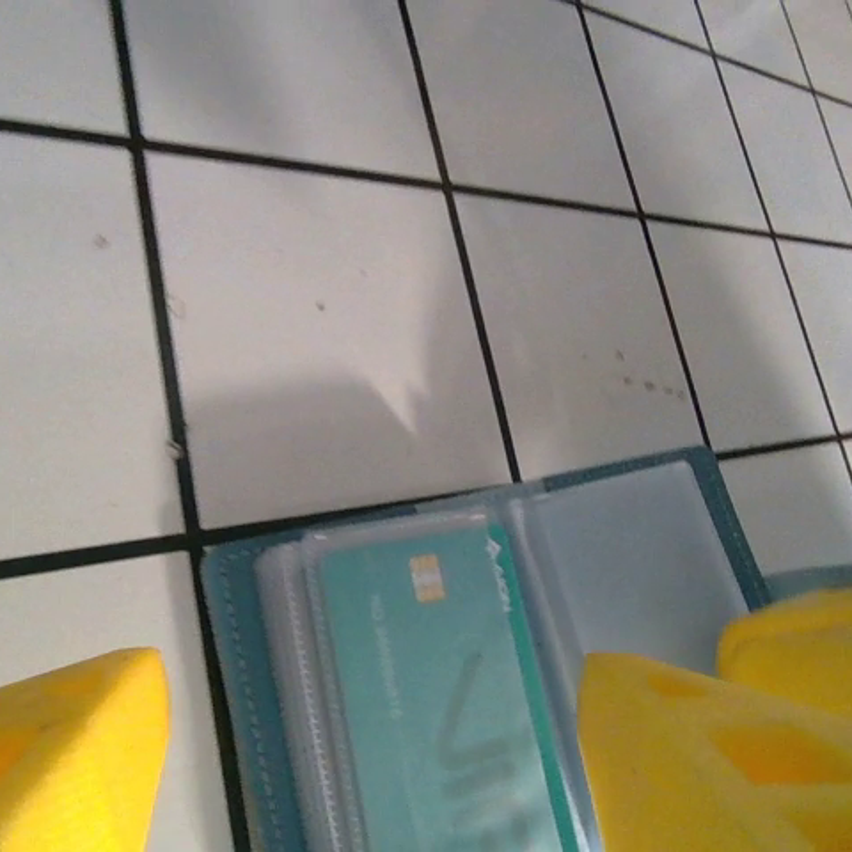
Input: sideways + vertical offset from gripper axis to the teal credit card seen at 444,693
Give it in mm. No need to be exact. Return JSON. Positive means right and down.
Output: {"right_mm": 18, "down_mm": 58}
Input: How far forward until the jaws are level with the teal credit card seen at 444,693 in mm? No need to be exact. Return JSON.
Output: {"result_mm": 53}
